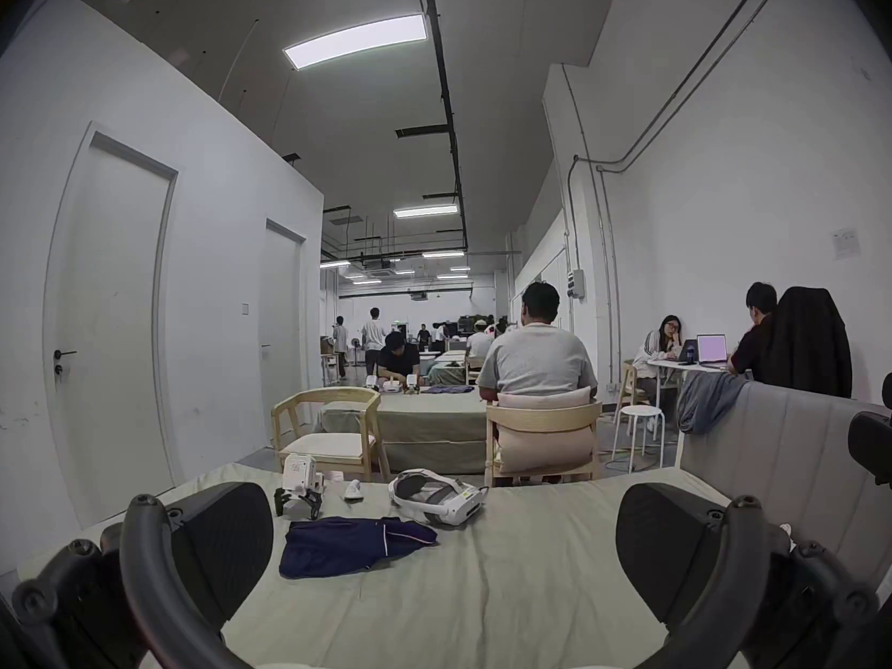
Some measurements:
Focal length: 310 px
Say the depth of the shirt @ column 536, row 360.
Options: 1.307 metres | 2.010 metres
1.307 metres
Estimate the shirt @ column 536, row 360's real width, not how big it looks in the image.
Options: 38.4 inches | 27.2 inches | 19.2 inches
19.2 inches
